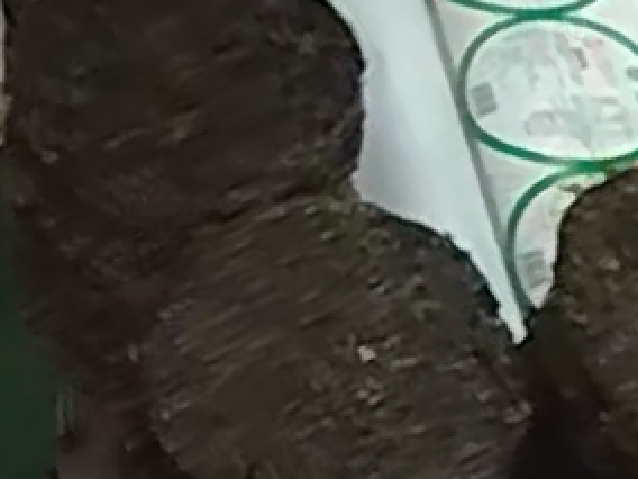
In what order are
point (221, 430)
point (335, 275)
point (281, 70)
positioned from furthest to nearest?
point (281, 70)
point (335, 275)
point (221, 430)

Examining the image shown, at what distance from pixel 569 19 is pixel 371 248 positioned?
50.6 cm

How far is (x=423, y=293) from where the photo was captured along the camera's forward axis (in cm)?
78.0

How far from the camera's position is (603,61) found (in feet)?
3.862

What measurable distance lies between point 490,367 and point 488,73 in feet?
1.524

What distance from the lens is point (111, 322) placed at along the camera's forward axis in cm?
84.8

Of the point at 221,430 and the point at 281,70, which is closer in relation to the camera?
the point at 221,430

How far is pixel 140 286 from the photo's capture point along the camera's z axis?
2.672 feet

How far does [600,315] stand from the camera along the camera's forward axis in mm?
740

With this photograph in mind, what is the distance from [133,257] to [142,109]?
8.4cm

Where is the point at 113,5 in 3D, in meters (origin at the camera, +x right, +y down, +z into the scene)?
(-0.123, -0.140, 0.868)

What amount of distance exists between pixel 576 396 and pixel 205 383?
0.187m

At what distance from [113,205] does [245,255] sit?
0.090 m

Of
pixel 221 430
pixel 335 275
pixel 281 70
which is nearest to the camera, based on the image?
pixel 221 430

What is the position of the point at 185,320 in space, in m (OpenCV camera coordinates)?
(-0.067, 0.041, 0.736)

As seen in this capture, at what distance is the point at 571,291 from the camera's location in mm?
745

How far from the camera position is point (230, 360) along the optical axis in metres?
0.728

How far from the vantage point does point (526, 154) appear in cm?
112.3

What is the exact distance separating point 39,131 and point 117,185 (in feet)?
0.175

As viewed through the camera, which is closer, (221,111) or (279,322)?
(279,322)

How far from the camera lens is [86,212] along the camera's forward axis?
82.6 centimetres

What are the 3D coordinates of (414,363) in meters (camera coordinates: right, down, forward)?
(0.048, 0.062, 0.750)
